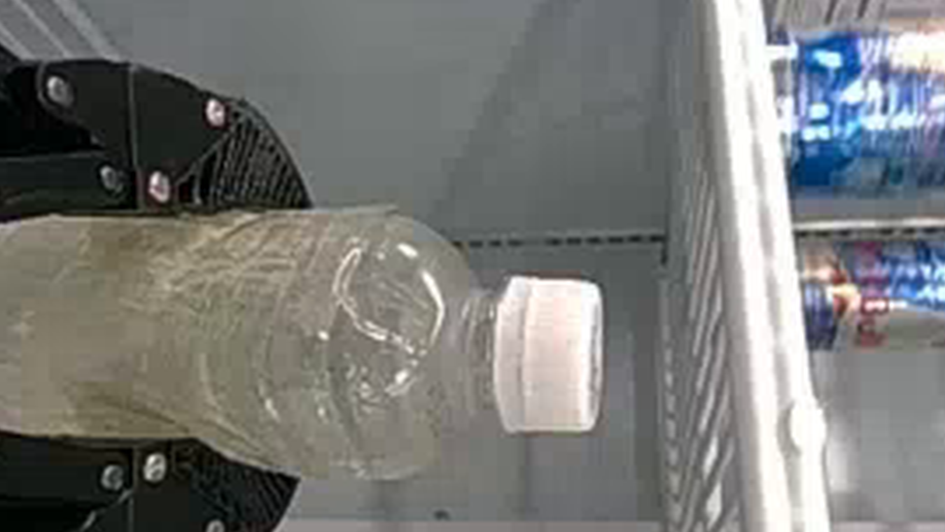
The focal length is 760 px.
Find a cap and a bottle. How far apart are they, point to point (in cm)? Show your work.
Cap: at (547, 330), depth ≈ 14.0 cm
Bottle: at (299, 337), depth ≈ 13.5 cm
Gap across the image ≈ 4.4 cm
Depth gap = 14.0 - 13.5 = 0.5 cm
Straight-line distance = sqrt(gap across the image^2 + depth gap^2) = sqrt(4.4^2 + 0.5^2) = 4.4 cm
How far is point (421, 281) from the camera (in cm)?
14.2
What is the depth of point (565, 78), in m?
0.39
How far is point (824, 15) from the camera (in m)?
0.35
